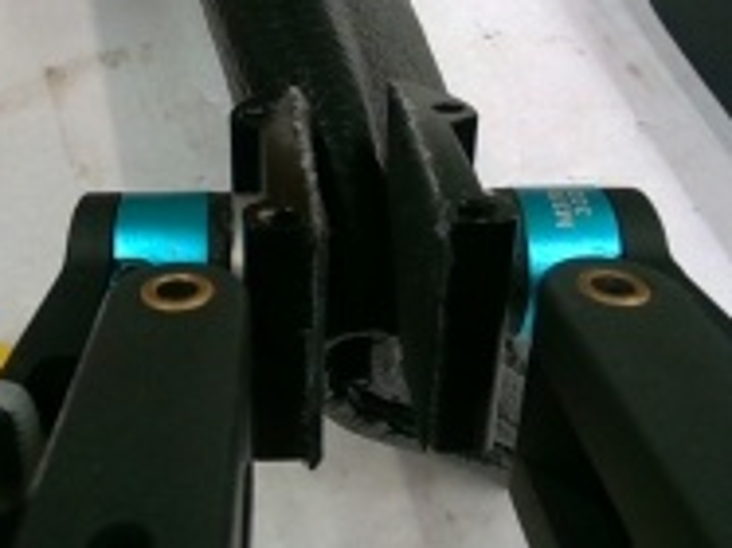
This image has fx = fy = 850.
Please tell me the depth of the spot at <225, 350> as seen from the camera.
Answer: approx. 0.066 m
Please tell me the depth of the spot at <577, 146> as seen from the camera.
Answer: approx. 0.227 m
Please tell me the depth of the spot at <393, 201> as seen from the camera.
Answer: approx. 0.096 m
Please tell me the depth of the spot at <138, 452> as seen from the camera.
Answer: approx. 0.055 m
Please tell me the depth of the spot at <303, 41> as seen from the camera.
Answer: approx. 0.110 m
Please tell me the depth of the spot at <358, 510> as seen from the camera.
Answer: approx. 0.174 m
